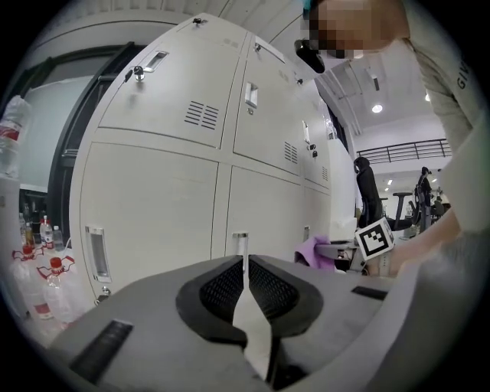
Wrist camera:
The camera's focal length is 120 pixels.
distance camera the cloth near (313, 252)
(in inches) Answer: roughly 10.6 inches
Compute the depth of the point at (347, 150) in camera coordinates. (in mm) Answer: roughly 3983 millimeters
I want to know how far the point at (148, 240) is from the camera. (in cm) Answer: roughly 15.8 centimeters
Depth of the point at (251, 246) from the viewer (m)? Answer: roughly 0.269 meters
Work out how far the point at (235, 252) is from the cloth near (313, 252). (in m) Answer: roughly 0.212 meters
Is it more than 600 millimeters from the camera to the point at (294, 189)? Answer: no
